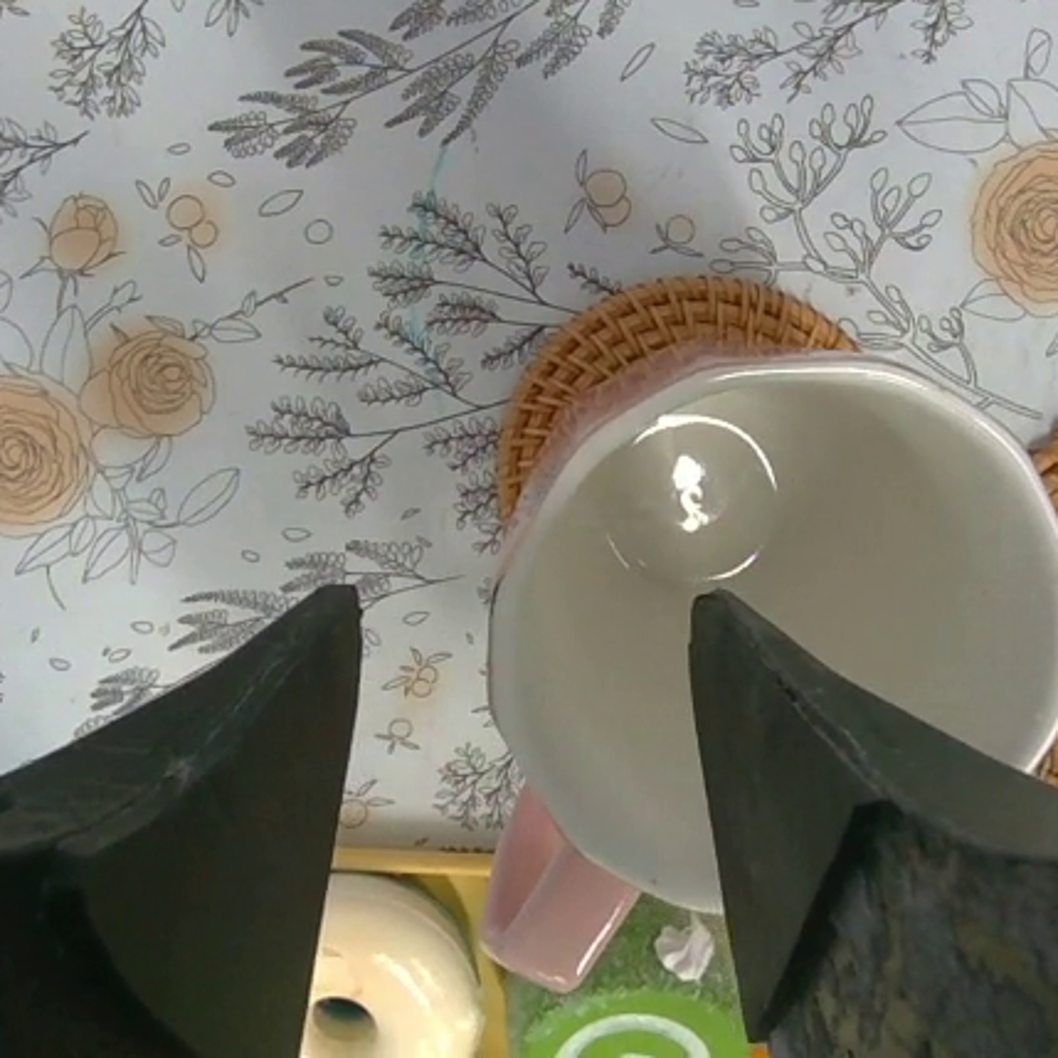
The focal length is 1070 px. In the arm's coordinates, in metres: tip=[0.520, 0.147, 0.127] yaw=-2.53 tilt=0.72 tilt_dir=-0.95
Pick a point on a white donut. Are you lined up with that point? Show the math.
White donut: at (398, 985)
Where the gripper would land, going straight down: (522, 609)
Offset right in the picture ≈ -0.034 m
Offset up in the picture ≈ -0.119 m
Picture right, in the arm's axes = (cos(yaw), sin(yaw)) = (cos(-2.53), sin(-2.53)) = (-0.819, -0.574)
Picture up, in the arm's axes = (-sin(yaw), cos(yaw)) = (0.574, -0.819)
Move = offset right × picture right + offset up × picture up = -0.034 × (-0.819, -0.574) + (-0.119) × (0.574, -0.819) = (-0.040, 0.117) m
Goal = tip + move = (0.520, 0.147) + (-0.040, 0.117) = (0.480, 0.264) m
Length of the move = √((-0.040)² + 0.117²) = 0.124 m
Lined up (within 0.02 m)? 0.124 ≥ 0.02, so no
